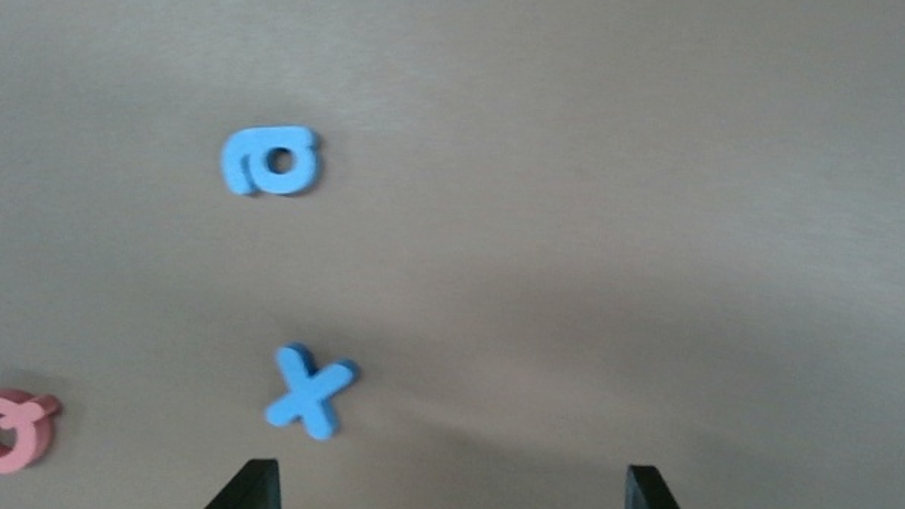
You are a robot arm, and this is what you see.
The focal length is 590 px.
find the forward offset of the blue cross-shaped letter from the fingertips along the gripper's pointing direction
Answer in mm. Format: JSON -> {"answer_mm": 58}
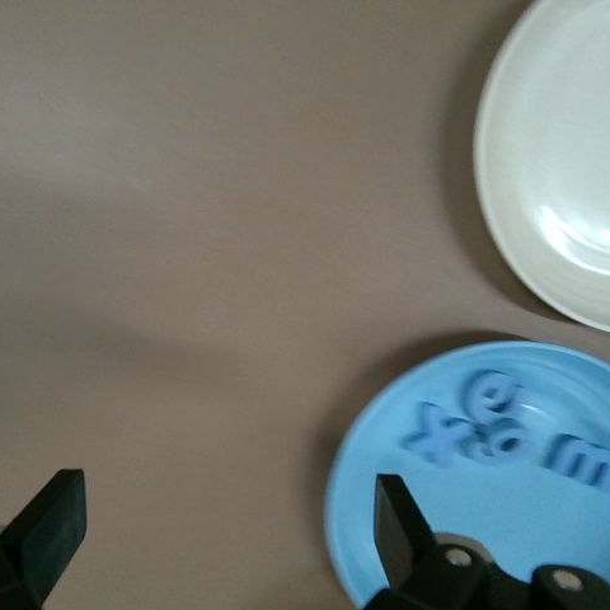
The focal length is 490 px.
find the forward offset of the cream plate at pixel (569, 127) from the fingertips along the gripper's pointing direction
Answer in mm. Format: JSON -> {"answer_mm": 114}
